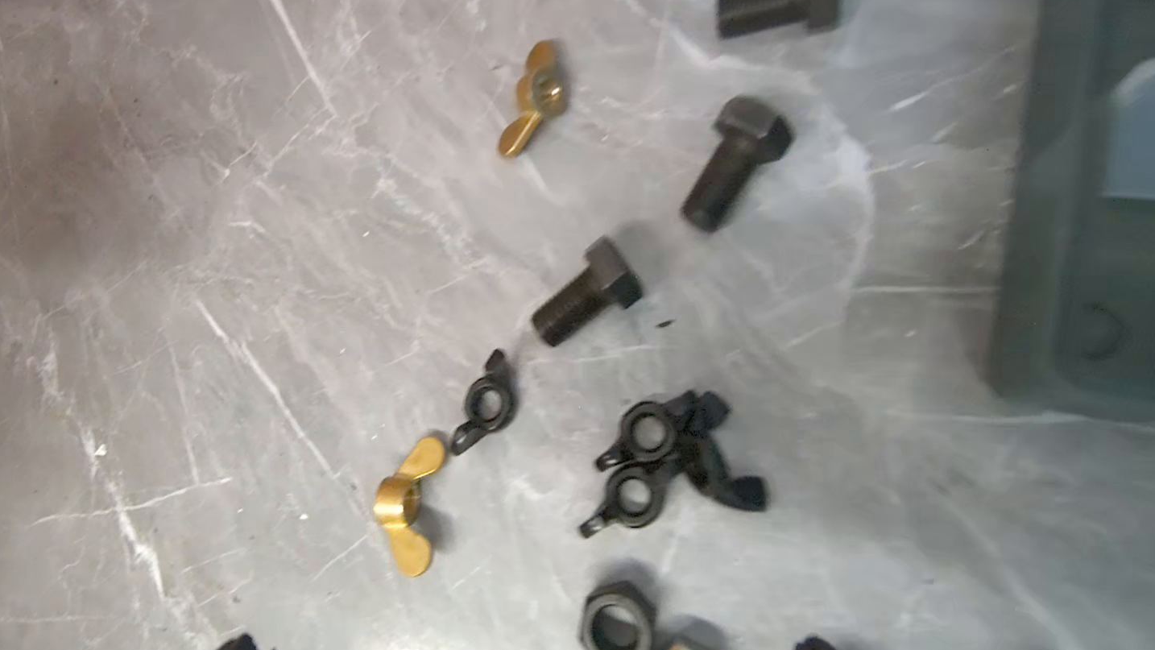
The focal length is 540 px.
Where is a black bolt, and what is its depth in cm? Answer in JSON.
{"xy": [606, 286], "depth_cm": 18.7}
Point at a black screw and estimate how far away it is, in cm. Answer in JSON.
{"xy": [757, 132], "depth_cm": 17.9}
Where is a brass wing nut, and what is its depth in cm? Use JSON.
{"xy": [397, 504], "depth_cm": 20.9}
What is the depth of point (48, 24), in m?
0.369
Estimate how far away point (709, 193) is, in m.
0.189
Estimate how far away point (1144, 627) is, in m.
0.147
